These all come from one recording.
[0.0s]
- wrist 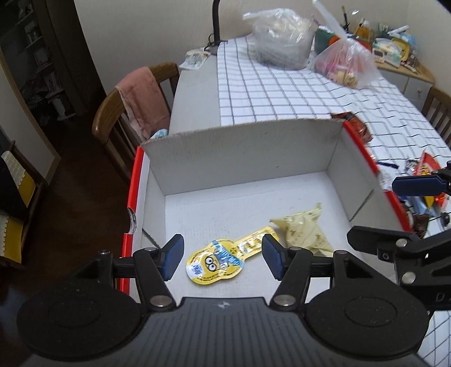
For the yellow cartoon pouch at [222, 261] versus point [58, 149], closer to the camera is the yellow cartoon pouch at [222, 261].
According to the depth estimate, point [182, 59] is 87.1 centimetres from the camera.
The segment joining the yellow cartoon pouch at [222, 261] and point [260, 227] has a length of 7.3 centimetres.
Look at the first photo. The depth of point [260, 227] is 28.4 centimetres.
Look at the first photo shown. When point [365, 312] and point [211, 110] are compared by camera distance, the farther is point [211, 110].
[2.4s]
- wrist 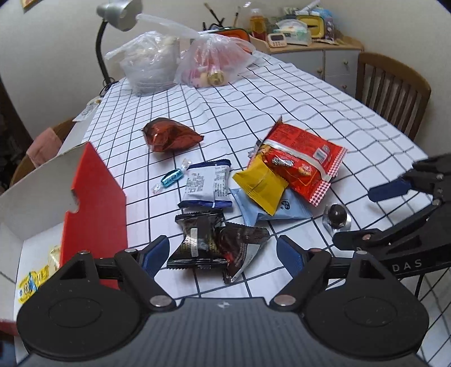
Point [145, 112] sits 50.9 centimetres from the camera.
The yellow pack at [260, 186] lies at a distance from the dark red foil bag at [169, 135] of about 17.7 centimetres.
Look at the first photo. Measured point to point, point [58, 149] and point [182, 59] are 178.7 centimetres apart.
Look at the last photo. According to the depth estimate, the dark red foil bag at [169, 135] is 31.5 centimetres from the camera.
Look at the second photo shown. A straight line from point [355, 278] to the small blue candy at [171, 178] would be 27.1 centimetres long.
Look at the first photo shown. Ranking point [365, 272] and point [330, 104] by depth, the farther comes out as point [330, 104].
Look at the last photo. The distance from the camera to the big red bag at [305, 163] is 21.9 centimetres.
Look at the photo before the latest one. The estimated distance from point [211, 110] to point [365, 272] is 45.3 centimetres.
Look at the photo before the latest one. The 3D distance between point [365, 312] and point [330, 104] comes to 52.8 centimetres.
